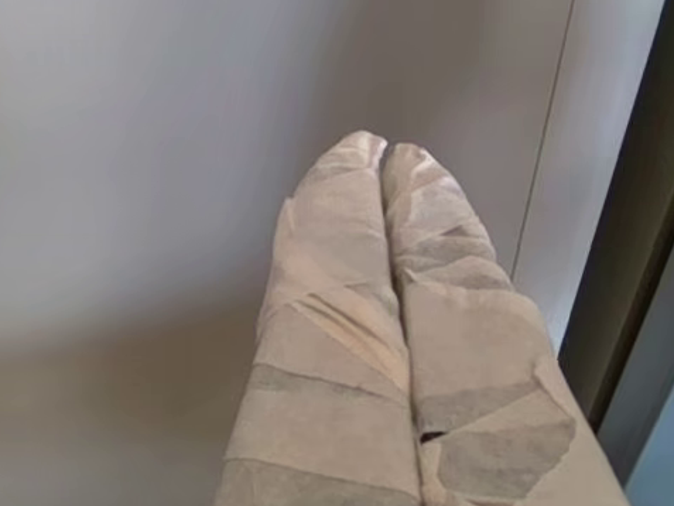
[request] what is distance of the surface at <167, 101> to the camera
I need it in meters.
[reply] 0.447 meters
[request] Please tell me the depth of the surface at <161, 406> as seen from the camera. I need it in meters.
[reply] 0.636 meters
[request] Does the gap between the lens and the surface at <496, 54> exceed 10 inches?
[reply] Yes
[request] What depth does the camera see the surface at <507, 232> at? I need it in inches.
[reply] 25.1 inches
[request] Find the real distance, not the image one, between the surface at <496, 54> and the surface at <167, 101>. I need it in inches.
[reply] 7.5 inches
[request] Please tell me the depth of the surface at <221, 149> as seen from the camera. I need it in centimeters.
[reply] 48.2 centimeters
